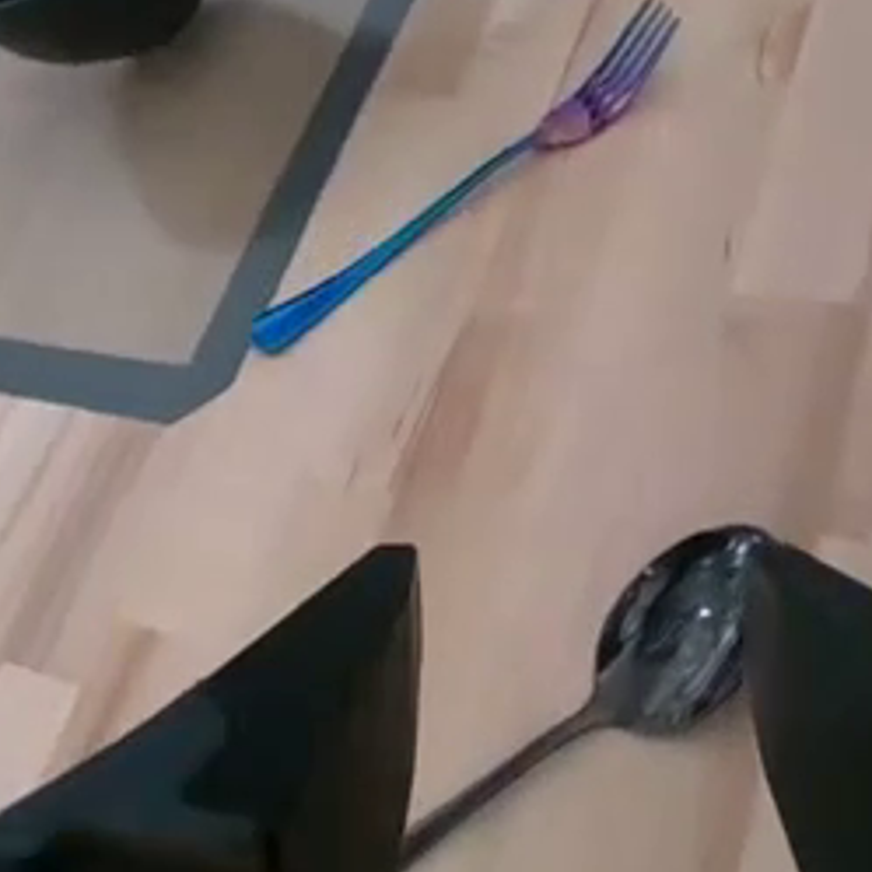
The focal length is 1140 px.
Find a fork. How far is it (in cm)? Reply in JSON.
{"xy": [597, 103], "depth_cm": 44.3}
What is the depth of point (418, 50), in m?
0.501
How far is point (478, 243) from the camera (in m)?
0.433
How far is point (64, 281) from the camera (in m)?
0.507
